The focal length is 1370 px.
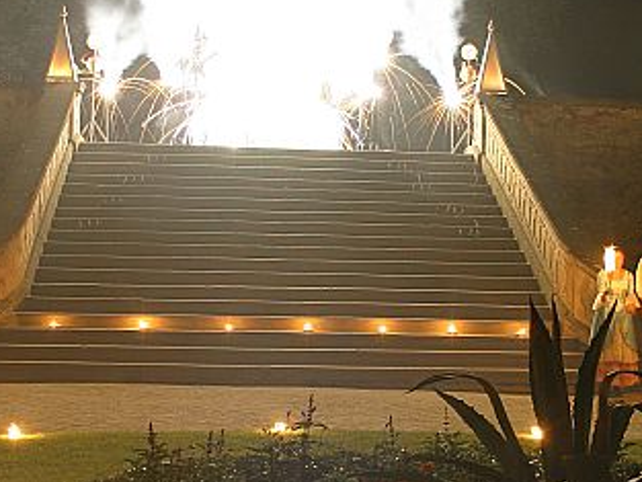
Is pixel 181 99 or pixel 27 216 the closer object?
pixel 27 216

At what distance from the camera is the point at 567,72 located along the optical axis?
40368mm

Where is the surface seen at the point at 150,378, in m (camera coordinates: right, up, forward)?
(-2.12, -1.71, 17.05)

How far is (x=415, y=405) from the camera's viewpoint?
49.2 ft

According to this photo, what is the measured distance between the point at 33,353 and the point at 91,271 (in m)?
3.02

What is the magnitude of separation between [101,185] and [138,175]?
0.83 meters

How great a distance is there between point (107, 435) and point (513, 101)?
16.3m

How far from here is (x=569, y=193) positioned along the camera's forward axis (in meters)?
25.1

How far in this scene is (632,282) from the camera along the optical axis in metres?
18.1

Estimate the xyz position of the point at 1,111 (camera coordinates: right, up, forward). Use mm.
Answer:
(-5971, 2405, 25712)

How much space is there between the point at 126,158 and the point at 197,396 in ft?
36.2

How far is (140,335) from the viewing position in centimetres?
1863

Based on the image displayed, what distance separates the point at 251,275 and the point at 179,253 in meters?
1.48

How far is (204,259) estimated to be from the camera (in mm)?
21542

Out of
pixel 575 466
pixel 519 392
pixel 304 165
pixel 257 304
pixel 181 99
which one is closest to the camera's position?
pixel 575 466

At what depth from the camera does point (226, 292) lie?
67.1 feet

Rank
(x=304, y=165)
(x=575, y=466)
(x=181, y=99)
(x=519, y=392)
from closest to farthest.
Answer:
(x=575, y=466) → (x=519, y=392) → (x=304, y=165) → (x=181, y=99)

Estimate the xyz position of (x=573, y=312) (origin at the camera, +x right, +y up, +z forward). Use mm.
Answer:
(3486, -996, 18991)

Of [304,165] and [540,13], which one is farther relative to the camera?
[540,13]

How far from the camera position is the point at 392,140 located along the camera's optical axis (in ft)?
125

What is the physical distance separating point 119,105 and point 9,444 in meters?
27.0

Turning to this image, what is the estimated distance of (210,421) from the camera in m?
13.1

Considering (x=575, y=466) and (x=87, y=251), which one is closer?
(x=575, y=466)
